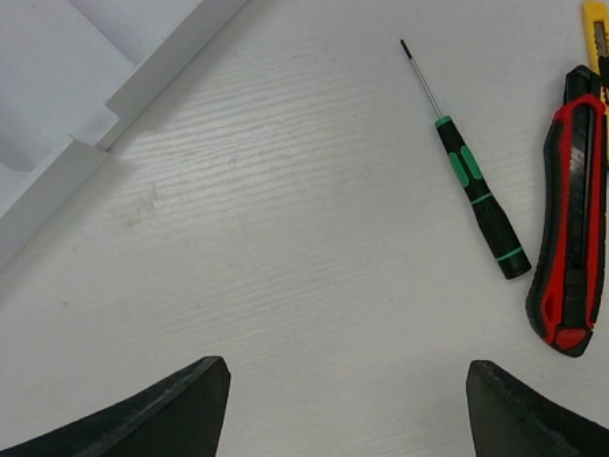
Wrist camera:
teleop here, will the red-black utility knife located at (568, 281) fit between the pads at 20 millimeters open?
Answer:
No.
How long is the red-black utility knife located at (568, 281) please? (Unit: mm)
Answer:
That's around 155 millimeters.
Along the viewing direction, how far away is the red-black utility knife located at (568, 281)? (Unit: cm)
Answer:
The depth is 29.5 centimeters.
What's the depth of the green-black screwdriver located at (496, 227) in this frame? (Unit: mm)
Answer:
294 millimeters, roughly.
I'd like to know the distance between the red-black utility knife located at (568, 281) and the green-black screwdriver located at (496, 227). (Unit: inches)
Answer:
Close to 2.0 inches.
